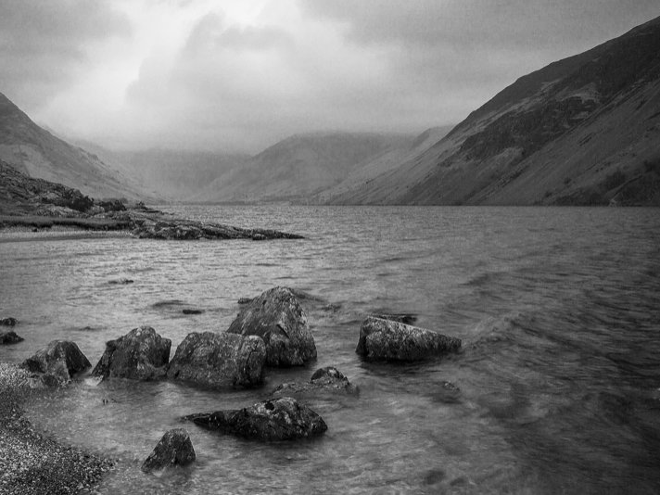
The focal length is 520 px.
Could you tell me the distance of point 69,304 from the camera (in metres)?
25.4

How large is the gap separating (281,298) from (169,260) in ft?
101

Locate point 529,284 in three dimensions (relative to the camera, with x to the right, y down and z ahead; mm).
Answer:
(12005, 2211, 31417)

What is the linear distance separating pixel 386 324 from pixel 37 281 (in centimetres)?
2520

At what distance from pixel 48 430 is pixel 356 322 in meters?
13.8

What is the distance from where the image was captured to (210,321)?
22119 millimetres

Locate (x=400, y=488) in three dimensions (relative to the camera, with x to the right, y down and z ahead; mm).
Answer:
(1230, 4204, 9031)

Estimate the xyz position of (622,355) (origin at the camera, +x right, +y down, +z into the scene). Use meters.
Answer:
(9.31, 3.45, 16.71)

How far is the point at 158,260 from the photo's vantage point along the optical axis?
1819 inches

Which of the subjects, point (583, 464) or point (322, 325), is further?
point (322, 325)

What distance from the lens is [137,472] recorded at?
359 inches

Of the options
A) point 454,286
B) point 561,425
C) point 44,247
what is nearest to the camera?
point 561,425

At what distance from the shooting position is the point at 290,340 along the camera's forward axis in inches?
657

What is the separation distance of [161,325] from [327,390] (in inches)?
396

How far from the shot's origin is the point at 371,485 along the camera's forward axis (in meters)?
9.12

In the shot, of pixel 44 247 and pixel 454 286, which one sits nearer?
pixel 454 286

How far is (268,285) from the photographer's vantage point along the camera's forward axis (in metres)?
32.8

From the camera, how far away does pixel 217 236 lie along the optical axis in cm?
7644

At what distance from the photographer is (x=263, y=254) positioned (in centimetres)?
5276

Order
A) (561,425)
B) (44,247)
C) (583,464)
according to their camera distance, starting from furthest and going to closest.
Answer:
(44,247), (561,425), (583,464)

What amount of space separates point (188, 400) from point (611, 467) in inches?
370

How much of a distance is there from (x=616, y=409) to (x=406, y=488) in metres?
6.58

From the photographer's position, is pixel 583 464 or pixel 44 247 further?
pixel 44 247
